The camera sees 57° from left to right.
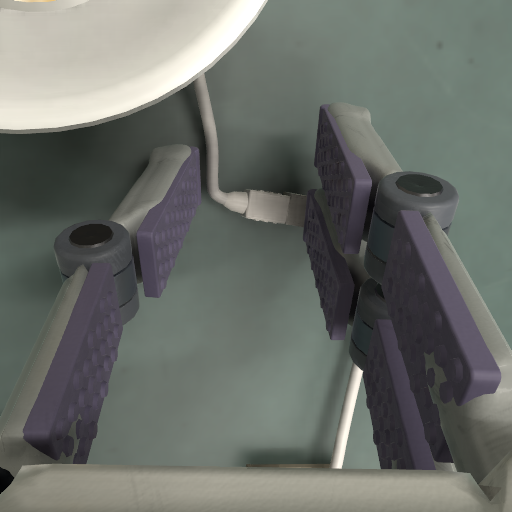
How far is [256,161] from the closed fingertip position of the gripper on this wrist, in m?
0.029

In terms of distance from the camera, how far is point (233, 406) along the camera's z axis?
0.170m

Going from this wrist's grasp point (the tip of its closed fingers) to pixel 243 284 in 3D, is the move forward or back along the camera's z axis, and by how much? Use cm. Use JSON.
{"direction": "forward", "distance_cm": 3.2}

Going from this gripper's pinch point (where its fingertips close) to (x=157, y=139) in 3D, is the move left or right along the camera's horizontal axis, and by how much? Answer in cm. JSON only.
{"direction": "left", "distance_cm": 2.9}

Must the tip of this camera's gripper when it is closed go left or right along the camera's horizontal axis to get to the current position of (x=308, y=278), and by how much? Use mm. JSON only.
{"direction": "right", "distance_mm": 20}

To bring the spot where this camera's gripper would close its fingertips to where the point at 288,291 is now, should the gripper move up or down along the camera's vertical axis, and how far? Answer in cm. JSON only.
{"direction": "down", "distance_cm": 2.7}

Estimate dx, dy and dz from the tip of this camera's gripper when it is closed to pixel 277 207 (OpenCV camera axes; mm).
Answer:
(8, -1, 21)

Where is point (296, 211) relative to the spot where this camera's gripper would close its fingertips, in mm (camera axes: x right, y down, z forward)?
(14, 0, 23)

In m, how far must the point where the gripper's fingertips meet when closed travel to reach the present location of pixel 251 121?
0.035

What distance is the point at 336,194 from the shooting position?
111 mm

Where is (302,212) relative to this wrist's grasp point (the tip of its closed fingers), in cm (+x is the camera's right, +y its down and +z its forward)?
(1.6, 0.0, 2.4)

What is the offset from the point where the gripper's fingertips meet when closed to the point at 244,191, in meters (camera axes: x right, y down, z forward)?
(-0.003, -0.006, 0.023)

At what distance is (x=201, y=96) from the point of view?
136 millimetres

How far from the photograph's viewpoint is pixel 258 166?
6.08 inches

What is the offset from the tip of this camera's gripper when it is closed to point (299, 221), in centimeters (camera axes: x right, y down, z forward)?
(1.5, 0.3, 2.4)

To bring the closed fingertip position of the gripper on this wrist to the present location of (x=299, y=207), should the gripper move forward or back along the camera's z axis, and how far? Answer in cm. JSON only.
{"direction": "forward", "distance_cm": 2.3}

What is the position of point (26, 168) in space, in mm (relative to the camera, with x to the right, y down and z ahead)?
(-65, -25, 136)
